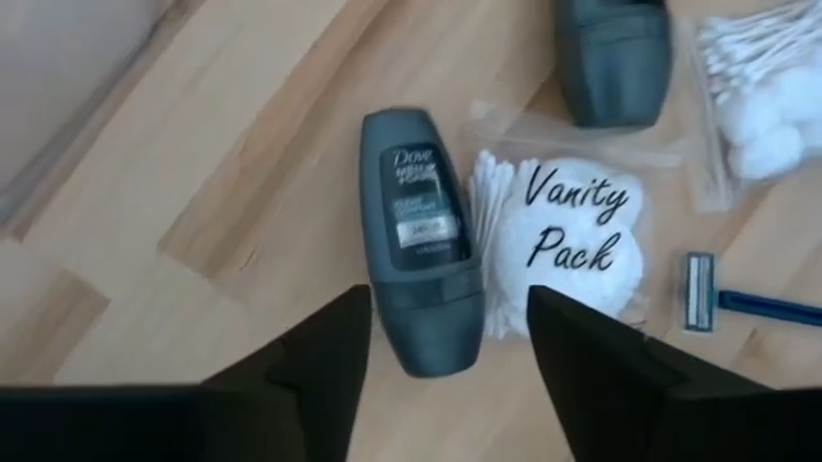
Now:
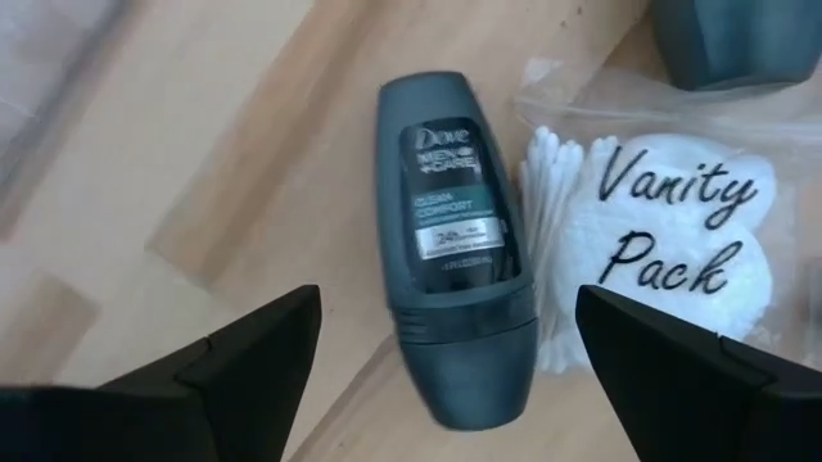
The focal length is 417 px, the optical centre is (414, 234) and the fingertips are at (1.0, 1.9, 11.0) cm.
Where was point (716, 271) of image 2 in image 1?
[605, 254]
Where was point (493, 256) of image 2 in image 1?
[452, 243]
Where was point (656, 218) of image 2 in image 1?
[565, 217]
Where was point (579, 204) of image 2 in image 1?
[512, 207]
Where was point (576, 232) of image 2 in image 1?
[510, 228]
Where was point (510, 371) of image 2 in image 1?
[465, 330]
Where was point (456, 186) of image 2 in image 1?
[424, 193]
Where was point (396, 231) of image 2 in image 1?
[379, 226]
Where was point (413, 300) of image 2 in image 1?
[392, 276]
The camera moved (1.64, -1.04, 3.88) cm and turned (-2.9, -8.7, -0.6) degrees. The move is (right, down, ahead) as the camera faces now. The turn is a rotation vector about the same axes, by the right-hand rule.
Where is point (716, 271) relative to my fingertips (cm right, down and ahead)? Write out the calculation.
Same point in image 1: (605, 254)
Lens distortion: small
Without the rotation = (605, 254) rotated by (2.9, 8.7, 0.6) degrees = (688, 236)
Parallax in y = 236 - 271 = -35 px
Pixels from centre = 236 - 234 = 2 px
Depth = (focal length × move down - pixels from centre × move ahead) / parallax = (417 × (-1.04) - 2 × 3.88) / (-35) = (-433.68 - 7.76) / (-35) = -441.44 / (-35) = 12.6 cm
Right of the camera = (x - centre x) × depth / focal length = (716 - 414) × 12.6 / 417 = 9.1 cm
Down from the camera = (y - centre y) × depth / focal length = (271 - 234) × 12.6 / 417 = 1.1 cm
Offset = (right, down, depth) - fingertips = (9.1, 1.1, 12.6) - (1.0, 1.9, 11.0) = (8.1, -0.8, 1.6) cm
Is that point where the fingertips would close? no
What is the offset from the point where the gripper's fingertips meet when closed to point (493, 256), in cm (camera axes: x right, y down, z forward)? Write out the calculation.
Same point in image 1: (452, 243)
Lens distortion: small
Without the rotation = (452, 243) rotated by (2.9, 8.7, 0.6) degrees = (517, 223)
Parallax in y = 223 - 256 = -33 px
Pixels from centre = 223 - 234 = -11 px
Depth = (focal length × move down - pixels from centre × move ahead) / parallax = (417 × (-1.04) - (-11) × 3.88) / (-33) = (-433.68 - (-42.68)) / (-33) = -391 / (-33) = 11.8 cm
Right of the camera = (x - centre x) × depth / focal length = (493 - 414) × 11.8 / 417 = 2.2 cm
Down from the camera = (y - centre y) × depth / focal length = (256 - 234) × 11.8 / 417 = 0.6 cm
Offset = (right, down, depth) - fingertips = (2.2, 0.6, 11.8) - (1.0, 1.9, 11.0) = (1.2, -1.3, 0.8) cm
Is that point where the fingertips would close? maybe
